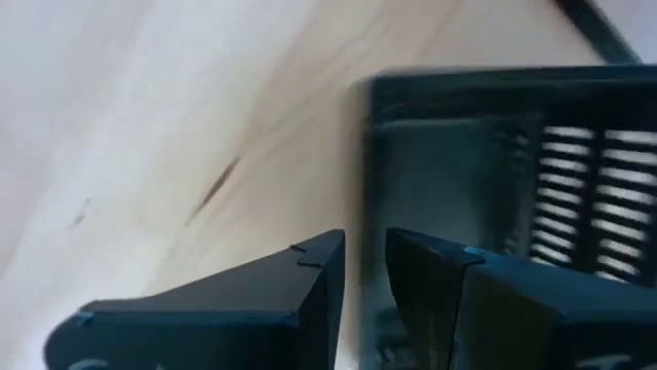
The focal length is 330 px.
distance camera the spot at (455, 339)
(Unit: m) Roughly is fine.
0.06 m
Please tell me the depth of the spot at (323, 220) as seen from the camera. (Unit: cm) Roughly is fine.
15 cm
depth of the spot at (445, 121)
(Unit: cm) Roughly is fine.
15 cm
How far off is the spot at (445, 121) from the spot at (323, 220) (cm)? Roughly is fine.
7 cm
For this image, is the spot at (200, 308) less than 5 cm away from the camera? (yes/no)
yes
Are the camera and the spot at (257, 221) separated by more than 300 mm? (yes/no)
no
